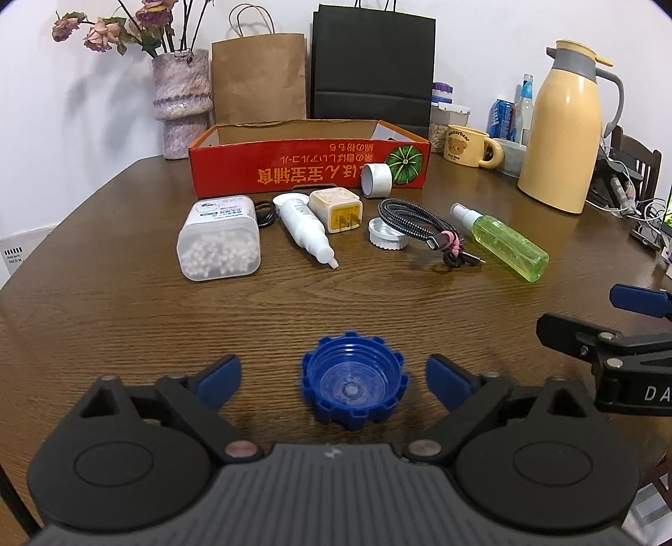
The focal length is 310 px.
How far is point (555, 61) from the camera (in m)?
0.34
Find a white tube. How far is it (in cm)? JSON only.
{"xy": [304, 226], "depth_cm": 26.8}
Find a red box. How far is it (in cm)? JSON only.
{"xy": [278, 156], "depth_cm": 37.3}
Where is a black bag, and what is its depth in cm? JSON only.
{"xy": [372, 59], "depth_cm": 52.7}
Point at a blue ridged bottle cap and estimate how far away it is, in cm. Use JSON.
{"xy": [353, 381], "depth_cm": 15.0}
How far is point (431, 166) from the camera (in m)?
0.56
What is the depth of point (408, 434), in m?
0.14
